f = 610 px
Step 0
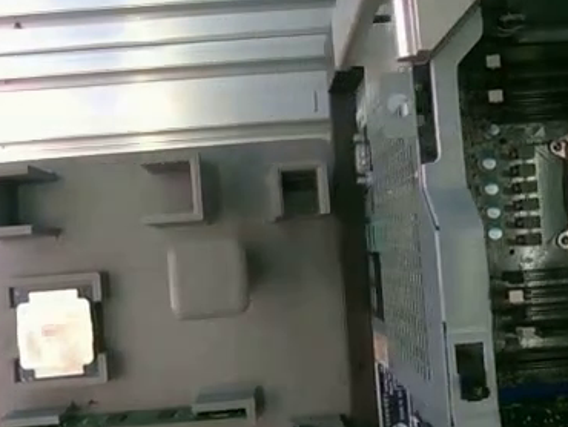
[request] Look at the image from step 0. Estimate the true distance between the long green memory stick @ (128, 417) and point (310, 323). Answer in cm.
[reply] 12.0 centimetres.
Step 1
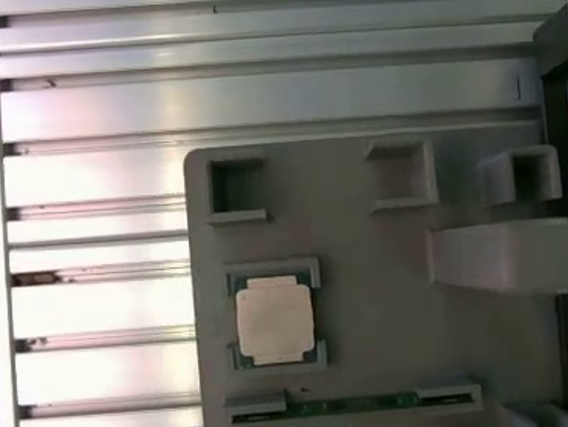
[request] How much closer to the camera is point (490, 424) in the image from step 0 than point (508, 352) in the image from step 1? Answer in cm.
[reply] 15.6 centimetres.
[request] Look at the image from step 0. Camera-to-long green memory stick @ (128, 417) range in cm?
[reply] 35.2 centimetres.
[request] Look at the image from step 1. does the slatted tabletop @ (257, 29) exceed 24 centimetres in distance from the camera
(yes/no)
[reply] Yes.
